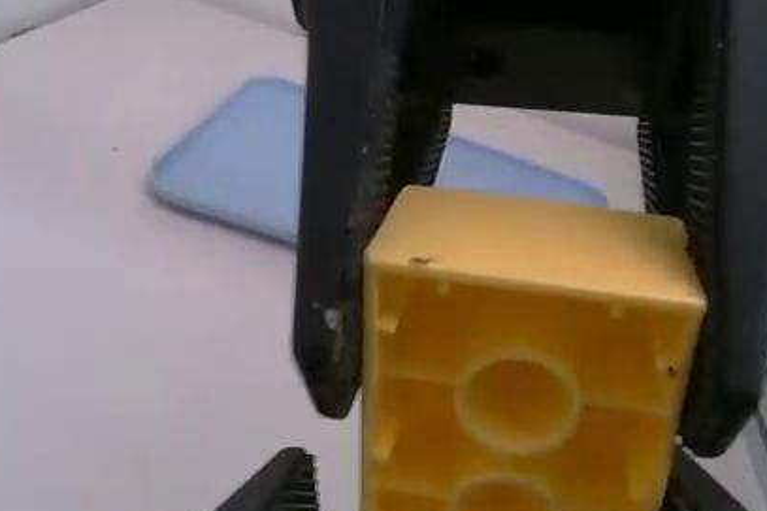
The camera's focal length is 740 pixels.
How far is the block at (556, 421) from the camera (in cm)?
7.4
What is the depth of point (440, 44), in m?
0.127
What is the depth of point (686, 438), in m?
0.073
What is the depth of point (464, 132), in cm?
78.0
